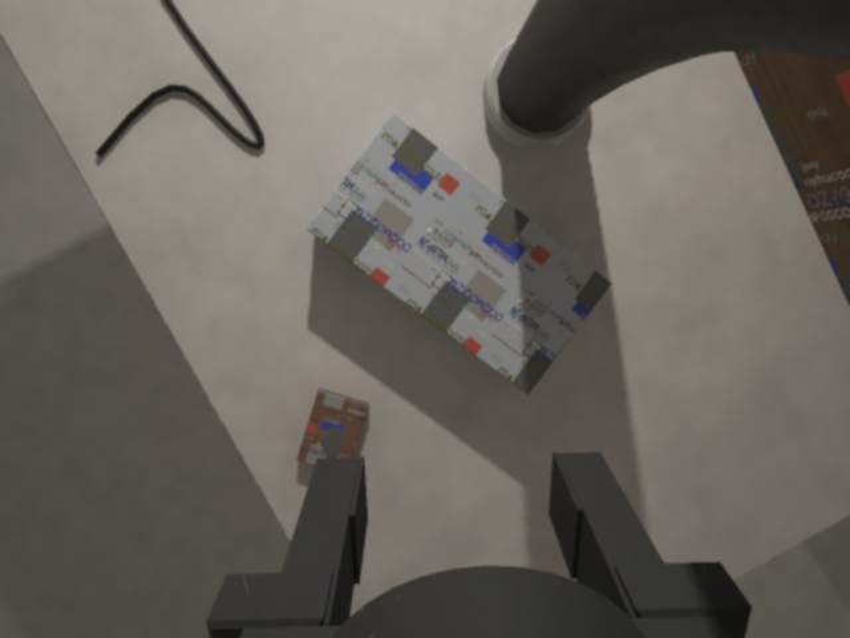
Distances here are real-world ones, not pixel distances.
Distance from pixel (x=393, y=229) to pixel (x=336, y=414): 6 inches
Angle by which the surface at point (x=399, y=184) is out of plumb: 90°
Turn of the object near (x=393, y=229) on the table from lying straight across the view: 37°
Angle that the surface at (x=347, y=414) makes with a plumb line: 90°
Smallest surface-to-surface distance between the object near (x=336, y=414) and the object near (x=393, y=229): 3 inches
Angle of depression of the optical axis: 85°
